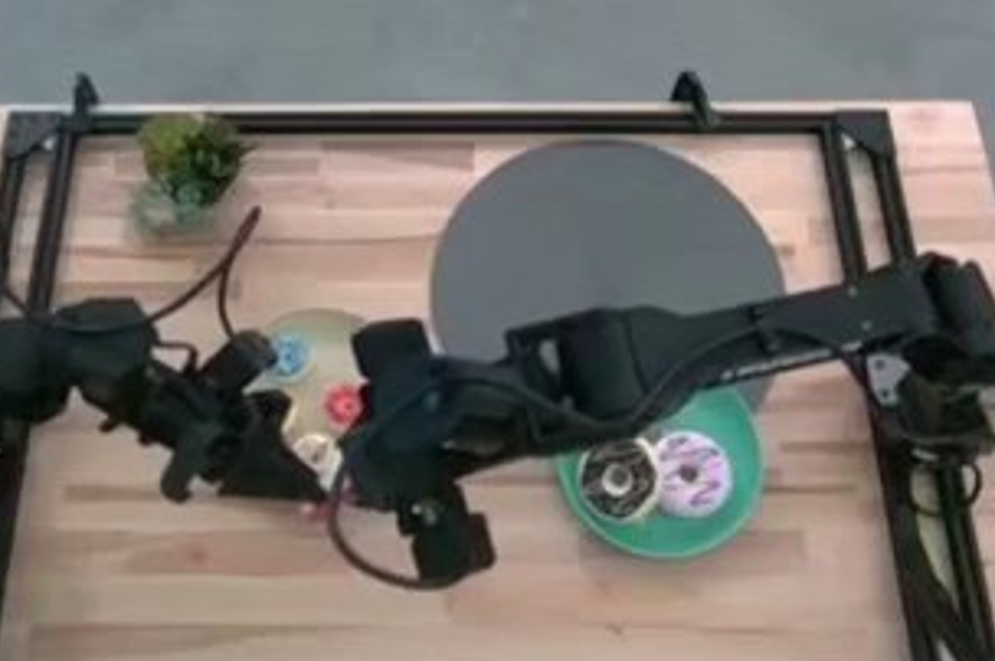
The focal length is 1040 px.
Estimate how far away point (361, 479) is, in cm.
67.6
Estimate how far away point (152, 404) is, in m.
0.791
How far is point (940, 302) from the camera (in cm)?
68.4
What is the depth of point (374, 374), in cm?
73.5
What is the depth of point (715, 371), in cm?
62.2
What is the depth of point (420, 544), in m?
0.714
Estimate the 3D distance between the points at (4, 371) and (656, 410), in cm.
48.0
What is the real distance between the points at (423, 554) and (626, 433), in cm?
18.1
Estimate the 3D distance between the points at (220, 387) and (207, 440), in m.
0.074
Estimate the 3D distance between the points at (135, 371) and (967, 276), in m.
0.577
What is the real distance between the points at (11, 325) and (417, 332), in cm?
31.1
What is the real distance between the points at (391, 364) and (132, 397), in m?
0.209
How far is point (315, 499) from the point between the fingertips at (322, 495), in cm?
0.6
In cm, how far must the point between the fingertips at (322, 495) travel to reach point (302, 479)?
2.1
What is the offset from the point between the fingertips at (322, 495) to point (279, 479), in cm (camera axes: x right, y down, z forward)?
-3.1, -1.4, -0.8
